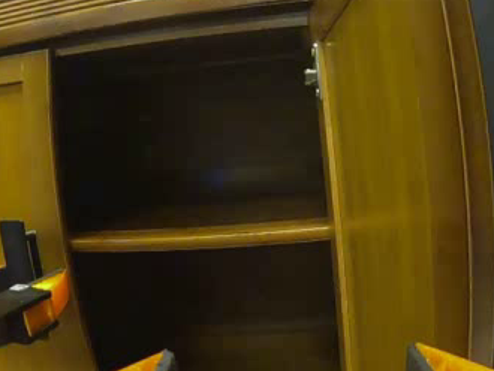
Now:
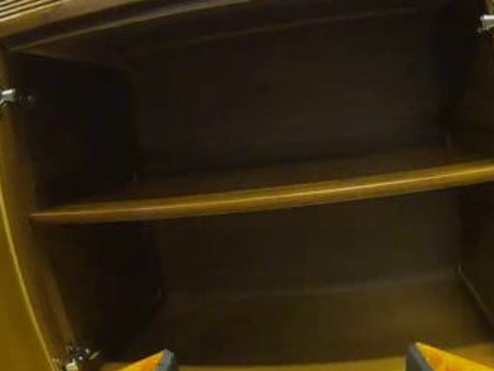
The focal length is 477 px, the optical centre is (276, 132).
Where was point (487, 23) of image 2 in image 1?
[310, 74]
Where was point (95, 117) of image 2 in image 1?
out of view
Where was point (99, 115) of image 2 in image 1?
out of view
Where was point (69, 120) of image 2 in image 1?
out of view
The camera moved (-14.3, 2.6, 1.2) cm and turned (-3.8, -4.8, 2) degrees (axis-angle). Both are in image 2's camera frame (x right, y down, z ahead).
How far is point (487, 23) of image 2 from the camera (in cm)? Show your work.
Match in image 1: (310, 74)
Lens distortion: too large to triangulate
Depth by eye ≈ 42.9 cm
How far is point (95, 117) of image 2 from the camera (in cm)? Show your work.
Match in image 1: out of view, so can't triangulate
Depth by eye ≈ 73.2 cm
